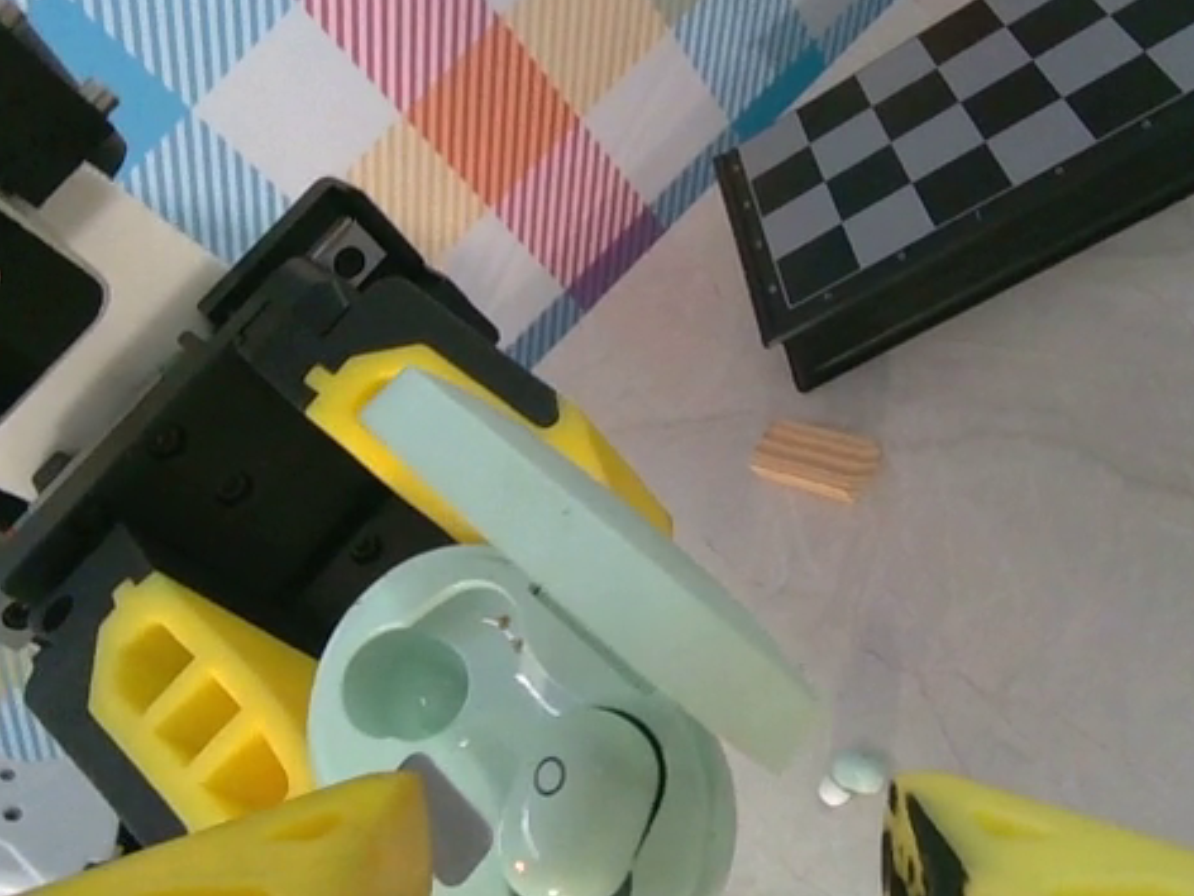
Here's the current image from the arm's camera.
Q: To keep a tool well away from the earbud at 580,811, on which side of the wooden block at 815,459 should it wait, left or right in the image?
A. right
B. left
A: A. right
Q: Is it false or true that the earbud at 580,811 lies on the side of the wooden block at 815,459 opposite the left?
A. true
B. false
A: B. false
